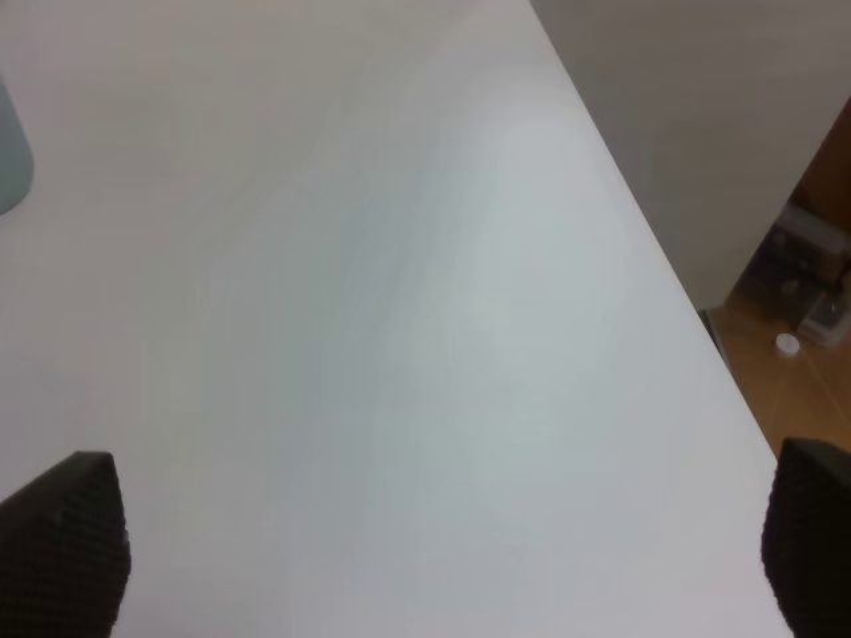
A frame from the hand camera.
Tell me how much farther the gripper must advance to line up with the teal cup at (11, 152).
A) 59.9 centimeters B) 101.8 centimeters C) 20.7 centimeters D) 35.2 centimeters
D)
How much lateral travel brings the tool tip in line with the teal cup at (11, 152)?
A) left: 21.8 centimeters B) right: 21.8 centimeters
A)
